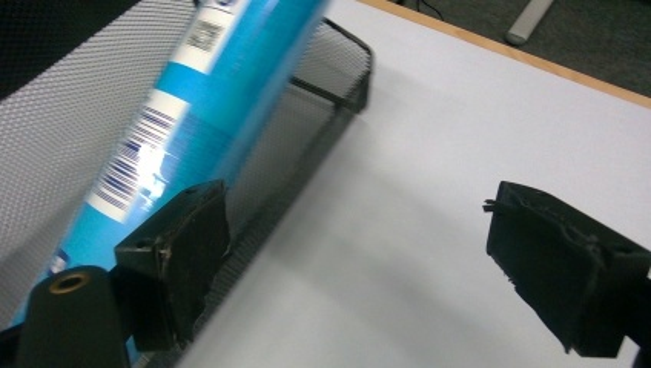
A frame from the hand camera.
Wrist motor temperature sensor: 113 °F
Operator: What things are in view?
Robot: Blue package, black mesh container, white table, gripper fingers
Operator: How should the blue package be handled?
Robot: Grip it gently around its sides
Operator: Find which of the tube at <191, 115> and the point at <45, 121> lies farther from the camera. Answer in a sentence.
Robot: The point at <45, 121> lies farther out.
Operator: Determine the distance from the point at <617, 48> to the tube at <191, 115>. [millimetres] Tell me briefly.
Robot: About 1529mm apart.
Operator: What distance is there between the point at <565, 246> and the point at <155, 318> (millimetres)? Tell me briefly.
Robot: About 84mm.
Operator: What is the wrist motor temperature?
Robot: The wrist motor temperature is 113 °F.
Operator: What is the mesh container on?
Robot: The white table
